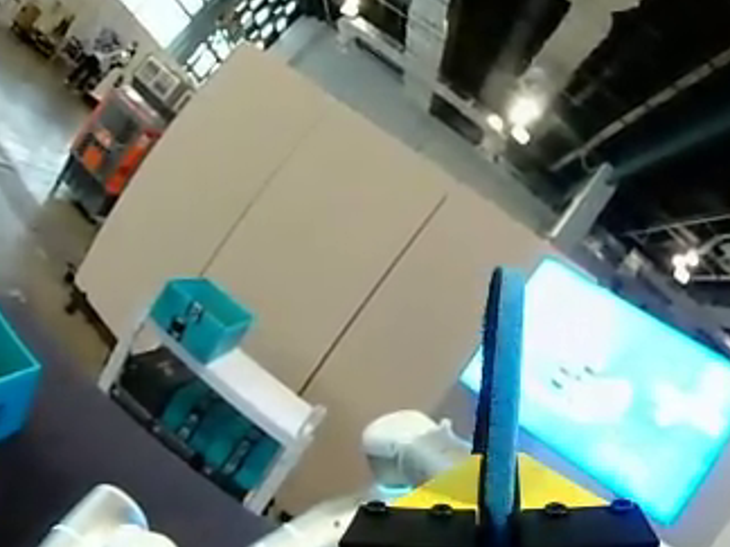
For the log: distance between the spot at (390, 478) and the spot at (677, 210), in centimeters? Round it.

739 cm

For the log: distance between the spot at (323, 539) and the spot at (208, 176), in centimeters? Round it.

219 cm

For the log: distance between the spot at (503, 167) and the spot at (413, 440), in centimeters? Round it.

846 cm

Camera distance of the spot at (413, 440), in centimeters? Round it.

56 cm

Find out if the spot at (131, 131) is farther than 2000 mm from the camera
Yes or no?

yes

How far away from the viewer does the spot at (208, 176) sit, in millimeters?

2402 mm

